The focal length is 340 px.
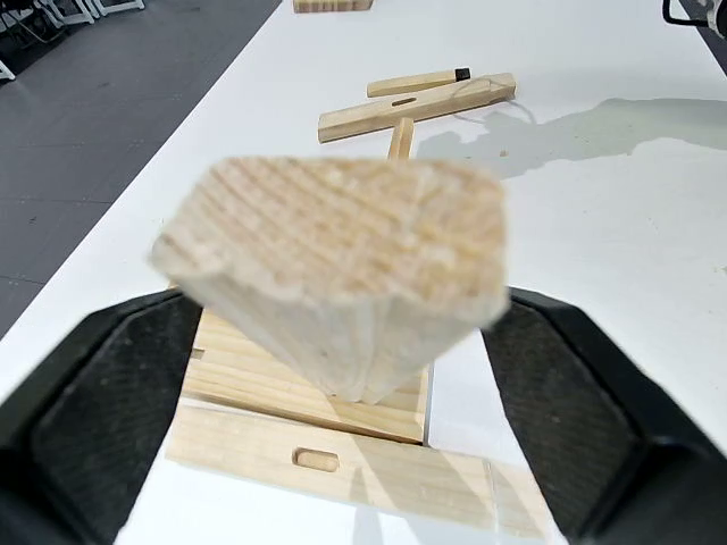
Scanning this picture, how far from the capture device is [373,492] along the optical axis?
20.3cm

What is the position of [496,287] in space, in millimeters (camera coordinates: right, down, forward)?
(23, 0, 58)

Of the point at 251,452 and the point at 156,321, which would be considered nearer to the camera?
the point at 156,321

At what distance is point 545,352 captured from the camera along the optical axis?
67 mm

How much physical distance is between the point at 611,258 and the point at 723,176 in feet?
0.464

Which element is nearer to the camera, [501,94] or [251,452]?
[251,452]

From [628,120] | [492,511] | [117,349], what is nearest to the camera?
[117,349]

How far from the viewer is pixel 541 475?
0.070 metres

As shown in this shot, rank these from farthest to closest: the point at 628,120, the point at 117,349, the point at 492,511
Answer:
the point at 628,120 → the point at 492,511 → the point at 117,349

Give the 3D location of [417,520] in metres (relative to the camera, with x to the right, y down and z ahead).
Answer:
(0.033, 0.131, 0.193)

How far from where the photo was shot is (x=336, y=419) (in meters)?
0.226

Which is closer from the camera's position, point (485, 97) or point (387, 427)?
point (387, 427)

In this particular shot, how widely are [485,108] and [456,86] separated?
4.6 centimetres

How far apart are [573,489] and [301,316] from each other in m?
0.058

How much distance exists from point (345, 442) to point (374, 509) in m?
0.040

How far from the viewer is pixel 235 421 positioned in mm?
236

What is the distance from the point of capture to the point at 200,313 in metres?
0.094

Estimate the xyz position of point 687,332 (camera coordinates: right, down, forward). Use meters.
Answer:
(0.223, 0.031, 0.233)

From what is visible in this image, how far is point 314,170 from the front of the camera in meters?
0.075

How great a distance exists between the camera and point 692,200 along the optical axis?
0.956 feet

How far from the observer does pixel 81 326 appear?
0.067 meters

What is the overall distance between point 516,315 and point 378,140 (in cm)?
39.2

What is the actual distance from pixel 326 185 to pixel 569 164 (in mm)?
362
